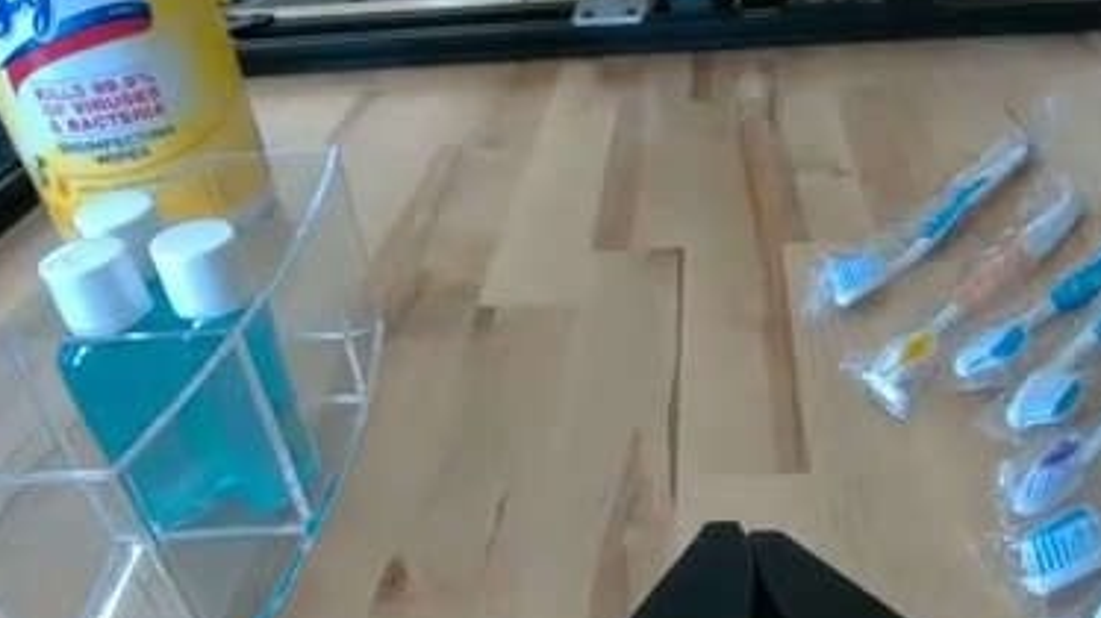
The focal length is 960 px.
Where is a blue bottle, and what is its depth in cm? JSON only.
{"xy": [195, 254], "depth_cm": 25.9}
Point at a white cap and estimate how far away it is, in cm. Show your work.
Location: (98, 289)
Opposite edges: (74, 243), (117, 330)
Size in the image = sqrt((117 - 74)^2 + (330 - 243)^2) = 97 px
Real size: about 2.7 cm
Depth = focal length * real size / size in the image = 960 * 2.7 / 97 = 26.7 cm
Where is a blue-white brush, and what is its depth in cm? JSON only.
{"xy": [1067, 551], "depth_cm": 26.3}
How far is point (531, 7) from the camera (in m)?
0.706
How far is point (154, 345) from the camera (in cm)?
26.2
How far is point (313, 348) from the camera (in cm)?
32.7
